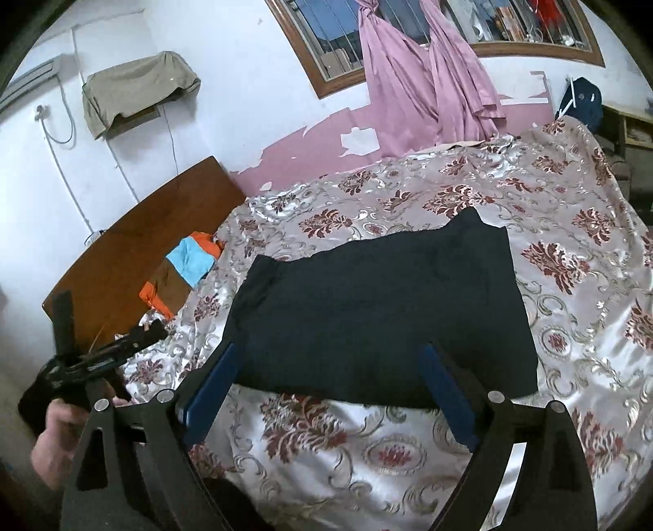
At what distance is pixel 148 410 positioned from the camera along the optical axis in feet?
0.195

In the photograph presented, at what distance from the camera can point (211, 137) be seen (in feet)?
4.863

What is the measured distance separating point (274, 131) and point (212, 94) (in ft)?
1.874

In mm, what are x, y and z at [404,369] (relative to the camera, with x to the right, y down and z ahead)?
(92, 113, 276)

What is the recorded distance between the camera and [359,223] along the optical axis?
2.539 ft

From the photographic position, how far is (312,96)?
1.140 meters

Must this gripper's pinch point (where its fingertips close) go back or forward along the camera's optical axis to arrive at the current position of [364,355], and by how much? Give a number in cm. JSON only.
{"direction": "forward", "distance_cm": 17.9}

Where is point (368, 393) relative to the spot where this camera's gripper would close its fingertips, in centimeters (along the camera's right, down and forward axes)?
(5.2, 11.8, 17.2)

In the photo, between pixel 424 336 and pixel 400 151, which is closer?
pixel 424 336

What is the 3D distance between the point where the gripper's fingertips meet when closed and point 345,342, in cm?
20.8

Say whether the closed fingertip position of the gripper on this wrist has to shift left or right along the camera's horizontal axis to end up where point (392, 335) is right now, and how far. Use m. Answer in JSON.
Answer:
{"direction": "right", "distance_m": 0.079}

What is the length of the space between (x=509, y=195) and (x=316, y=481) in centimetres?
78.5

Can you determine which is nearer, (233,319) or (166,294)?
(233,319)

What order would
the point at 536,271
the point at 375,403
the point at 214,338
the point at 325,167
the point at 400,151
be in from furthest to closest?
the point at 325,167, the point at 400,151, the point at 214,338, the point at 536,271, the point at 375,403

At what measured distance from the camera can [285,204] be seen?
50.87 inches

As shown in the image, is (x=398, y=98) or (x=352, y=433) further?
(x=398, y=98)

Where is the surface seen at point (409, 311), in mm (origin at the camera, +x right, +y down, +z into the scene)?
(105, 46, 306)

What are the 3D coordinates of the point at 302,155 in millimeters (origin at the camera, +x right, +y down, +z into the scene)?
(-158, -747, 1432)

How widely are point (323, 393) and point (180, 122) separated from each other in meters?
1.883

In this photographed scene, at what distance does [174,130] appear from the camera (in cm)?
126.1

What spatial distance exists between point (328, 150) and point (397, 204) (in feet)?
2.420

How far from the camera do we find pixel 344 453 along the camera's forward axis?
27.9 centimetres

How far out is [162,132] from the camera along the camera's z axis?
118.6 centimetres

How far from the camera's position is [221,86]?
1.192m

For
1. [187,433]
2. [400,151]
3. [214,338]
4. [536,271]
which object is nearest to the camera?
[187,433]

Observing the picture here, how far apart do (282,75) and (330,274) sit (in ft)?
4.422

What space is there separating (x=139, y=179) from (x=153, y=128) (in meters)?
0.395
